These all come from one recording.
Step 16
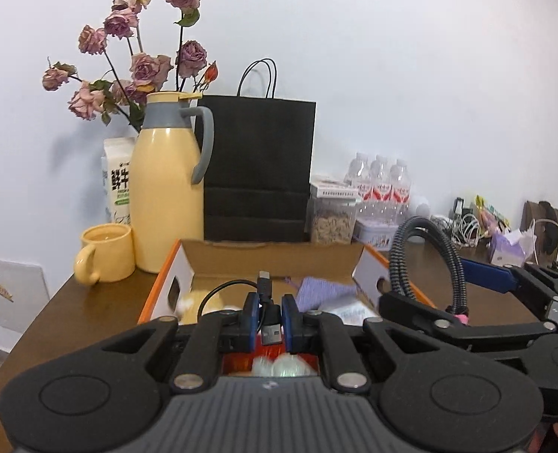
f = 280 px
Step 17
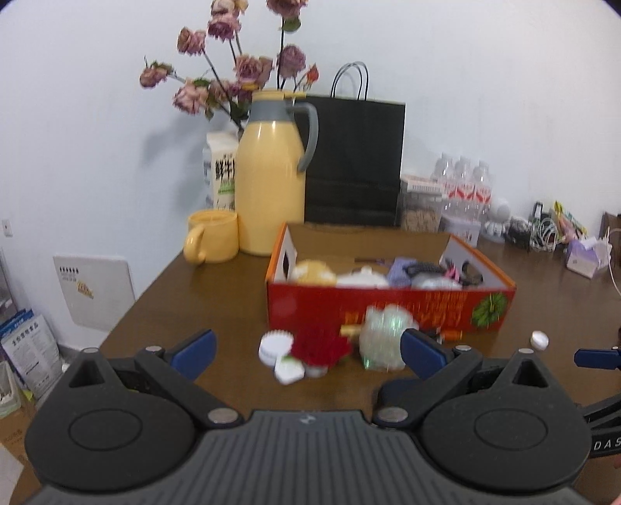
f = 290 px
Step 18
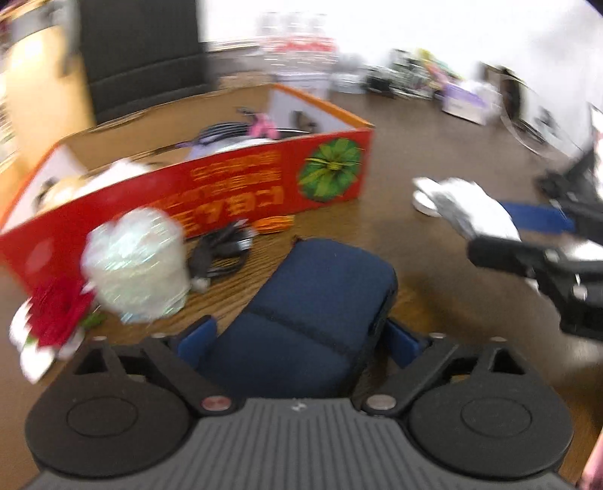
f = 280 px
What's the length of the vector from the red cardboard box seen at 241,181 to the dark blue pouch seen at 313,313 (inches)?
4.3

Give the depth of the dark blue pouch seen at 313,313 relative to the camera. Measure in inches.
5.1

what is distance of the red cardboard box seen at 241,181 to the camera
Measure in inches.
7.5

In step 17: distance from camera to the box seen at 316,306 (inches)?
12.5

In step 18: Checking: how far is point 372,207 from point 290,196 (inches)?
3.1

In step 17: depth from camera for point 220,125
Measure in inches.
27.2

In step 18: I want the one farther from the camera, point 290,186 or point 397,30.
point 397,30

